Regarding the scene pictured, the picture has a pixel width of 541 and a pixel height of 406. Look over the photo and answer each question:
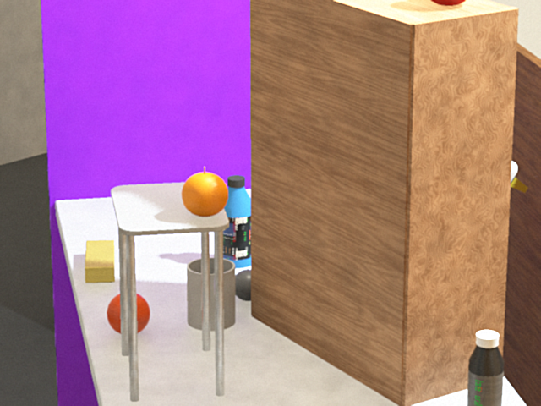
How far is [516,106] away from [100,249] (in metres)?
0.84

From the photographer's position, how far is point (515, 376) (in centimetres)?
335.6

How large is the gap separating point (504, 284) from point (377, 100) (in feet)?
1.11

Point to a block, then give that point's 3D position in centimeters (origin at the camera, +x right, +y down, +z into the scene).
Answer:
(100, 261), at (-28.3, 9.7, 290.5)

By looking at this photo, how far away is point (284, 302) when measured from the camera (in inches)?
104.74

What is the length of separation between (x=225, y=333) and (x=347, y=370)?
0.778 feet

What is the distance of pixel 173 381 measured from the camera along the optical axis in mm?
2524

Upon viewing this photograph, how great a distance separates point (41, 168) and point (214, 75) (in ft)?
10.45

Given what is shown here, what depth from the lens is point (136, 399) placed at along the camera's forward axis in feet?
8.06

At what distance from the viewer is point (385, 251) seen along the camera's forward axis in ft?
7.89

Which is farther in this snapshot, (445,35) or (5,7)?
(5,7)

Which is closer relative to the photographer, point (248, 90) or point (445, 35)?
point (445, 35)

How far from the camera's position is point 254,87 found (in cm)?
262.6

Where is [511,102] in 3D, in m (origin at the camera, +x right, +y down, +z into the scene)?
(0.330, -0.137, 2.393)

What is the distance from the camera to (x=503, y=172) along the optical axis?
2.42 metres

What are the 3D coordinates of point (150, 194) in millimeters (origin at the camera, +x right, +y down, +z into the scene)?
(-172, -11, 2506)

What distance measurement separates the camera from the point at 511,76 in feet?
7.81

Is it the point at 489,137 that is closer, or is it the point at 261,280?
the point at 489,137
